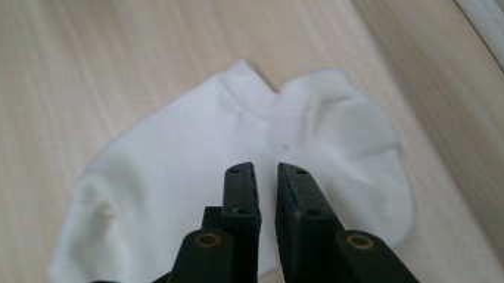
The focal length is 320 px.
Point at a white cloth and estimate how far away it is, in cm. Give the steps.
Pixel: (314, 127)
Opposite edges: (69, 207), (395, 137)
Size in pixels = √((395 - 69)² + (207 - 137)²) = 333 px
Physical size ≈ 14.4 cm
Depth = focal length · physical size / size in pixels = 320 · 14.4 / 333 = 13.8 cm
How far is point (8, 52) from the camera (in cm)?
16.5
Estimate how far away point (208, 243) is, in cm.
6.9
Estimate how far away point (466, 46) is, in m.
0.132
